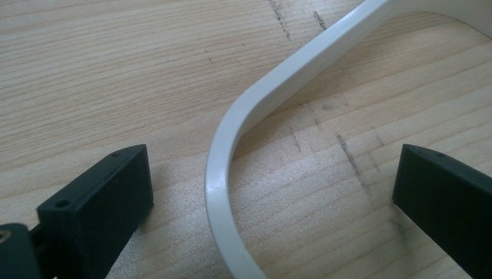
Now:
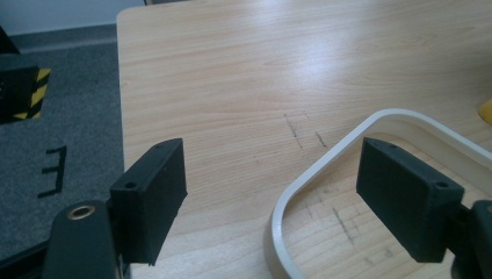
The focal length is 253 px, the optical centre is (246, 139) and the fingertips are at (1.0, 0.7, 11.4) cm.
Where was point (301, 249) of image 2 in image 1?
[277, 205]
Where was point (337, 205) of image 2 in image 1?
[344, 129]
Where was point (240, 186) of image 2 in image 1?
[177, 100]
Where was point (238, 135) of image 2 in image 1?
[181, 18]
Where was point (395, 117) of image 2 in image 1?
out of view
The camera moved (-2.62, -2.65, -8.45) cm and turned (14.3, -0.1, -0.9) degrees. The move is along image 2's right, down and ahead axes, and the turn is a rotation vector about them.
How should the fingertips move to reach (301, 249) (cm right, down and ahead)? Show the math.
Match in image 1: (277, 205)
Lens distortion: small
With the camera's turn undone = (277, 205) rotated by (-14.3, 0.1, 0.9) degrees = (279, 279)
Disparity in y = 279 − 249 = 30 px
Pixels from centre = 279 − 139 = 140 px
Depth = (focal length × move down − pixels from centre × move ahead) ÷ disparity = (253 × (-2.65) − 140 × (-8.45)) ÷ 30 = (-670.45 − (-1183)) ÷ 30 = 512.55 ÷ 30 = 17.1 cm
Right of the camera = (x − centre x) × depth ÷ focal length = (301 − 246) × 17.1 ÷ 253 = 3.7 cm
Down from the camera = (y − centre y) × depth ÷ focal length = (249 − 139) × 17.1 ÷ 253 = 7.4 cm
From the fingertips = (right, down, depth) − fingertips = (3.7, 7.4, 17.1) − (1.0, 0.7, 11.4) = (2.7, 6.7, 5.7) cm
Between the fingers? no
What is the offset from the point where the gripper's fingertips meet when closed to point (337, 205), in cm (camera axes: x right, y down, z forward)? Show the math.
Match in image 1: (344, 129)
Lens distortion: small
With the camera's turn undone = (344, 129) rotated by (-14.3, 0.1, 0.9) degrees = (346, 195)
Disparity in y = 195 − 205 = -10 px
Pixels from centre = 195 − 139 = 56 px
Depth = (focal length × move down − pixels from centre × move ahead) ÷ disparity = (253 × (-2.65) − 56 × (-8.45)) ÷ (-10) = (-670.45 − (-473.2)) ÷ (-10) = -197.25 ÷ (-10) = 19.7 cm
Right of the camera = (x − centre x) × depth ÷ focal length = (337 − 246) × 19.7 ÷ 253 = 7.1 cm
Down from the camera = (y − centre y) × depth ÷ focal length = (205 − 139) × 19.7 ÷ 253 = 5.1 cm
From the fingertips = (right, down, depth) − fingertips = (7.1, 5.1, 19.7) − (1.0, 0.7, 11.4) = (6.1, 4.4, 8.3) cm
Between the fingers? no
